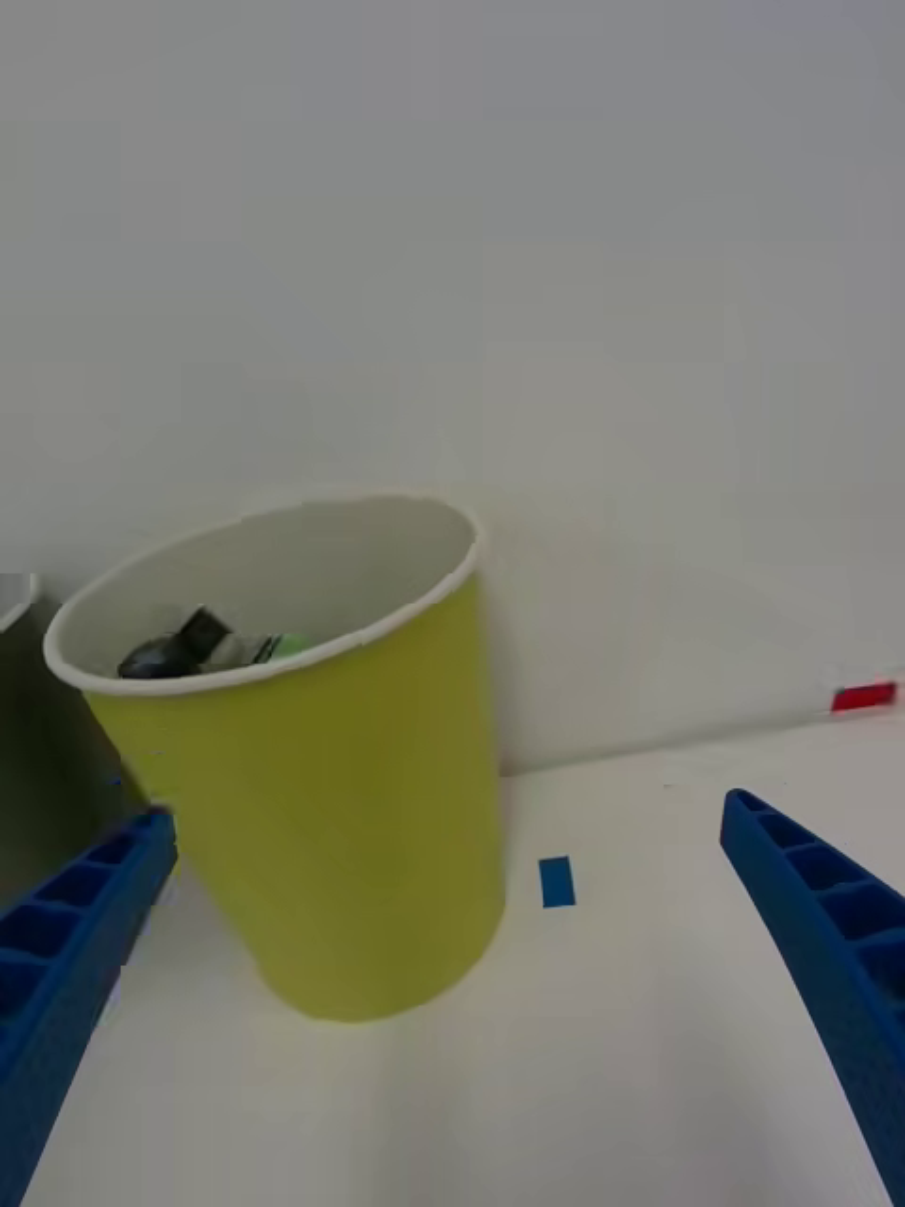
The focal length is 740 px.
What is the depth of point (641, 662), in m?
0.508
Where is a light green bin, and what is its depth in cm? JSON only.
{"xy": [357, 832], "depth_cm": 32.0}
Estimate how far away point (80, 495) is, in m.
0.429
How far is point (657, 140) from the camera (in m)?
0.365
